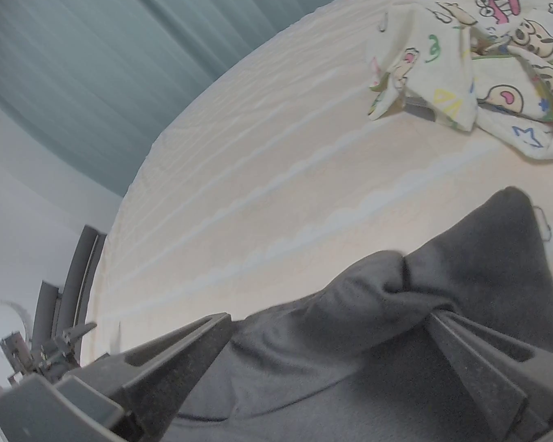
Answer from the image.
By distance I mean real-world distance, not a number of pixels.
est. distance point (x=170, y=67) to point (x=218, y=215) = 145.2 centimetres
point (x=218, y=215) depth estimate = 26.7 centimetres
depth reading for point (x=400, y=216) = 12.1 centimetres
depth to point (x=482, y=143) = 9.5 centimetres
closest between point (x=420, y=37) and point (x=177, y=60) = point (x=420, y=37)
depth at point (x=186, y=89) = 127.1 centimetres
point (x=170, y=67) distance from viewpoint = 113.4 centimetres
